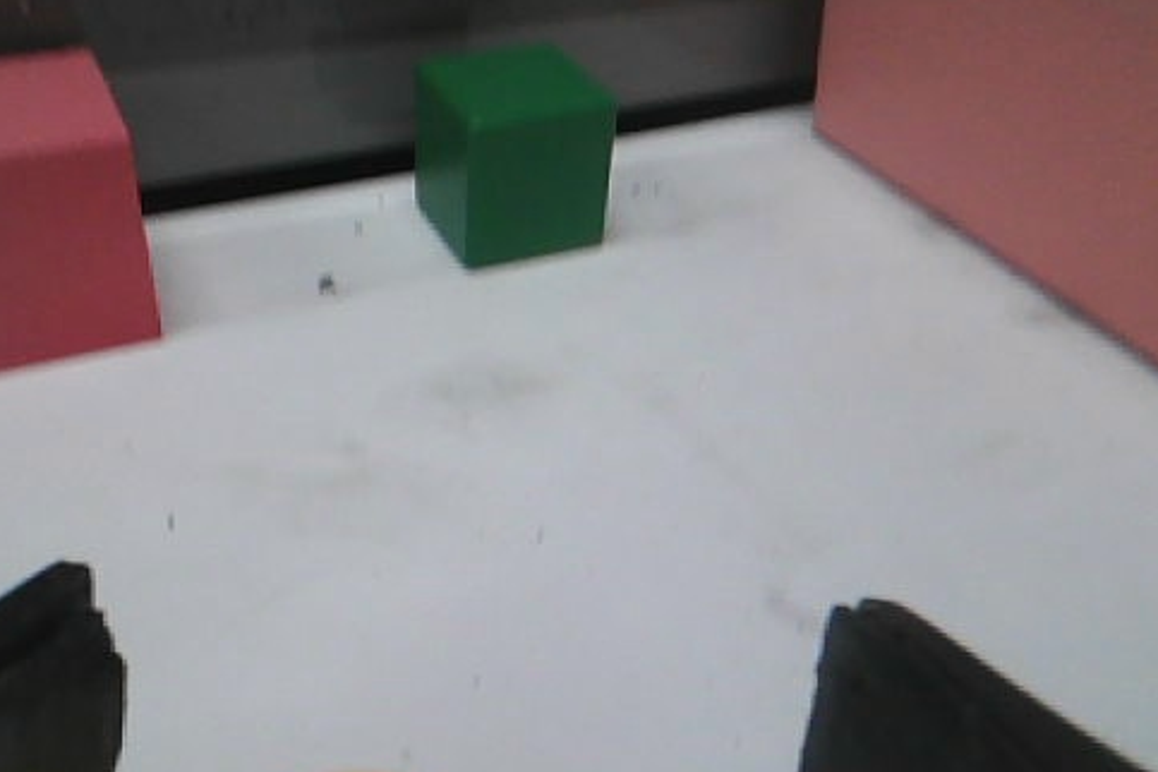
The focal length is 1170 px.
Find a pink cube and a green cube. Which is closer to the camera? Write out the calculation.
Pink cube: pixel (3, 166), depth ≈ 29.5 cm
Green cube: pixel (516, 125), depth ≈ 35.2 cm
Compare the depths: 29.5 < 35.2
Closer: pink cube
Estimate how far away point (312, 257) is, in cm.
38.2
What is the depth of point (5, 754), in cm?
9.0
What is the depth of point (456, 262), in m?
0.383
